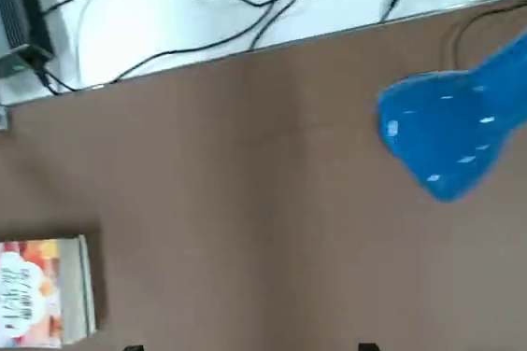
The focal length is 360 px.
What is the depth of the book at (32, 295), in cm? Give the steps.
Real size ~ 16.9 cm
Edge pixels: (28, 241), (36, 346)
Apparent size = sqrt((36 - 28)**2 + (346 - 241)**2) = 105 px
Distance from the camera = focal length * real size / apparent size = 360 * 16.9 / 105 = 57.9 cm
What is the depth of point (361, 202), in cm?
57.0
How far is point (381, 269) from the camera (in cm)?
56.8
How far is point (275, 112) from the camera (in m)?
0.583
